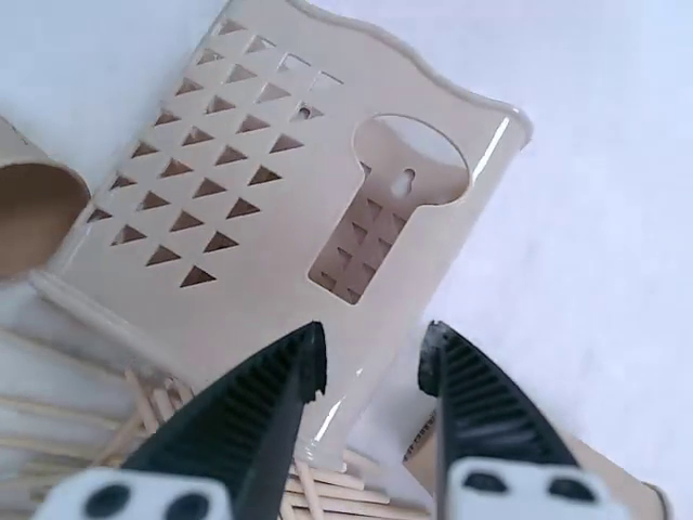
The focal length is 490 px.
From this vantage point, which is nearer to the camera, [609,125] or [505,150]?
[505,150]

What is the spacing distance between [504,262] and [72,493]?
0.227 metres

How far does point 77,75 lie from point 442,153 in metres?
0.207

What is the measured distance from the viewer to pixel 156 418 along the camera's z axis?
23.3 cm

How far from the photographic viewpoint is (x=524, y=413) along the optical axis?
3.69 inches

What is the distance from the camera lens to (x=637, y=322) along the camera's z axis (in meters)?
0.259

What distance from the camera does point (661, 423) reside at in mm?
250

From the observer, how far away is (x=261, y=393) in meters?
0.102

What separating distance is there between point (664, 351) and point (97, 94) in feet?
1.095

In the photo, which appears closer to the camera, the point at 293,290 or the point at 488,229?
the point at 293,290

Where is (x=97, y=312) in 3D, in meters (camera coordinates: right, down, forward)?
(-0.092, 0.019, 0.175)

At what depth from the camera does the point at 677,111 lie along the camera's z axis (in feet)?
0.933

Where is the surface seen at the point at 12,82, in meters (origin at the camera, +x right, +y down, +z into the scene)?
(-0.191, -0.098, 0.269)

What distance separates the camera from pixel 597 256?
0.870ft

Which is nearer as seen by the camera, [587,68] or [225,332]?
[225,332]

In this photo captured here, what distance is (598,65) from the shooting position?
28.7 centimetres

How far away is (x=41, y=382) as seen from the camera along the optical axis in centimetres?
24.1

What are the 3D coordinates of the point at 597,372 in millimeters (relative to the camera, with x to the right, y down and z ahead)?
(124, 58, 253)

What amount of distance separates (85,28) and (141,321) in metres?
0.199

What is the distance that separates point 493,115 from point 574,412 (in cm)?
15.9

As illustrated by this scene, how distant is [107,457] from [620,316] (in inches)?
10.53
